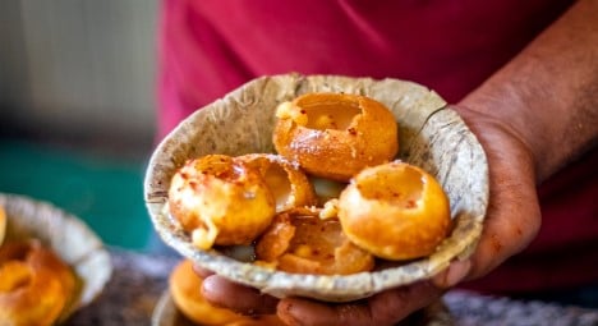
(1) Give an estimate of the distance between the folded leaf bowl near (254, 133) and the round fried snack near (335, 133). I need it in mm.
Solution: About 55 mm
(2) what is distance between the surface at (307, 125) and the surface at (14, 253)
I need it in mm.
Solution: About 174 mm
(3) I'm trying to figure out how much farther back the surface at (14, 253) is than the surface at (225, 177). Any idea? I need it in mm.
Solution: About 138 mm
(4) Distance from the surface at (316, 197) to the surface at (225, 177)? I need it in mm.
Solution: About 51 mm
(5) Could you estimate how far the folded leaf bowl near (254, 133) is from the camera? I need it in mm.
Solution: About 590 mm
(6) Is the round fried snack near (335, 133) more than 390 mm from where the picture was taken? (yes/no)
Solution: Yes
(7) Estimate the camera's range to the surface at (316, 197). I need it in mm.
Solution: About 550 mm
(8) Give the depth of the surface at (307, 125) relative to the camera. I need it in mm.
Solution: About 558 mm
